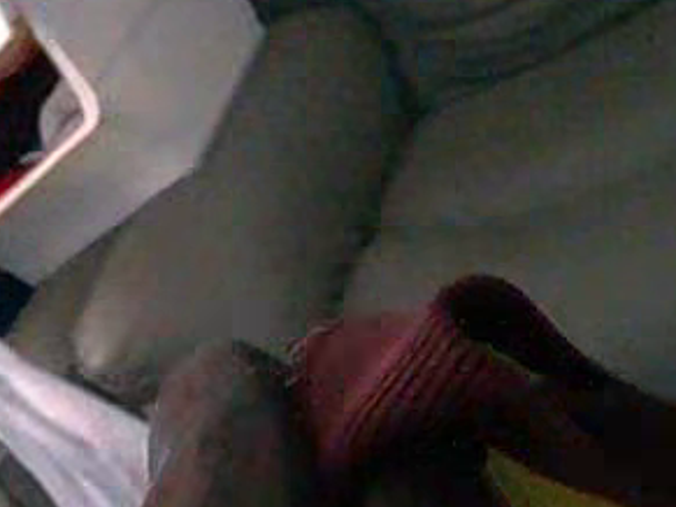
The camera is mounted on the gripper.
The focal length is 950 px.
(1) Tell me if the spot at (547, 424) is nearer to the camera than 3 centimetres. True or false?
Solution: False.
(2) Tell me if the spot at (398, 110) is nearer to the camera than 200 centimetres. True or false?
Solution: True.
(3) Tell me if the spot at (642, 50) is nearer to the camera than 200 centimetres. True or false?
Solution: True.
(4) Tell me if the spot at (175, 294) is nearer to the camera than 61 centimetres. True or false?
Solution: False.
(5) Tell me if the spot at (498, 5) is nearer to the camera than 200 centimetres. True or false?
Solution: True.
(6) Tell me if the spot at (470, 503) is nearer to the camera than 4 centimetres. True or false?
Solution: False.
